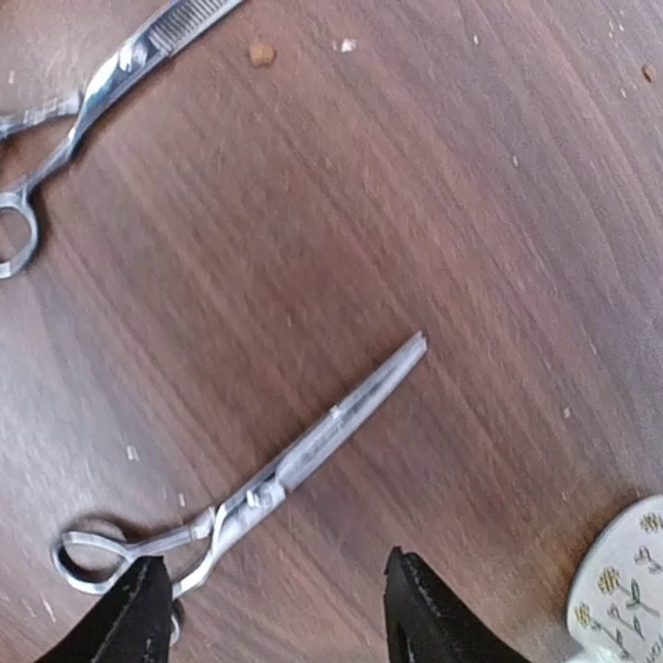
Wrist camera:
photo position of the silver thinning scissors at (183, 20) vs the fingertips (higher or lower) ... Higher
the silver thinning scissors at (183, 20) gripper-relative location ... 31 mm left / 128 mm up / 96 mm forward
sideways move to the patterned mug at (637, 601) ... 146 mm right
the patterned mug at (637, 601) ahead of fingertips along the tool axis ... 9 mm
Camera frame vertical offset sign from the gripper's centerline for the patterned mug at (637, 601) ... Down
